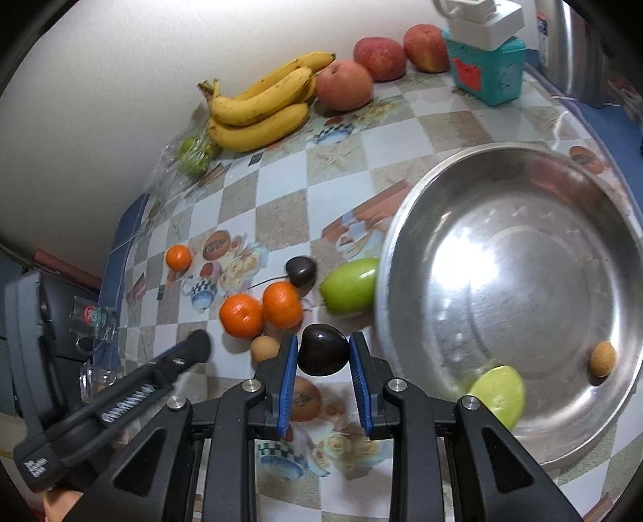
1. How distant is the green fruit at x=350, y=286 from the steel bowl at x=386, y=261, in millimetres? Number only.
28
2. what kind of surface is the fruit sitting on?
It's on a table covered with a checkered, printed tablecloth.
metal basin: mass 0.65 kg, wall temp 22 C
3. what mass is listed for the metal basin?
0.65 kg
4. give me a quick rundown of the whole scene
A black gripper reaches over a table with a checkered, printed cloth. A large shiny metal basin sits on the right, with orange, green and dark fruit-like items to its left. Bananas and reddish round fruit are at the back, near a teal container.
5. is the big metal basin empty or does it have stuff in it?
It's mostly empty, with just a green fruit and a small brown item inside.
